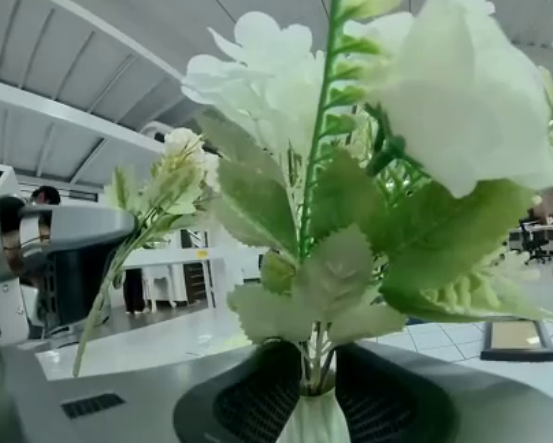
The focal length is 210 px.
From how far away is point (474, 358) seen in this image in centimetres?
18.2

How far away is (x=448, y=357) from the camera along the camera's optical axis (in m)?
0.218

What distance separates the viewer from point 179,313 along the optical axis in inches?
114.84

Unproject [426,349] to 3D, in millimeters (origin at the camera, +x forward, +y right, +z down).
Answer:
(266, 259, 229)

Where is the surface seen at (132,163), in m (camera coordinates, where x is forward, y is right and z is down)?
(0.850, -0.650, -0.262)

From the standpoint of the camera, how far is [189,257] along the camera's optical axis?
84.3cm

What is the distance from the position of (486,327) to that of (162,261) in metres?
0.946

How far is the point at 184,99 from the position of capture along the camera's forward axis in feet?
3.436

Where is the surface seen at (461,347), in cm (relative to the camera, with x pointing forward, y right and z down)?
(22.1, 30.1, 21.1)

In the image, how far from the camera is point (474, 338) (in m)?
0.226

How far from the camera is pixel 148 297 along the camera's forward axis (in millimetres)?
3201

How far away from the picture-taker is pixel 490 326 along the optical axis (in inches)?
8.82

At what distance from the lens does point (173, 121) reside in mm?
1229
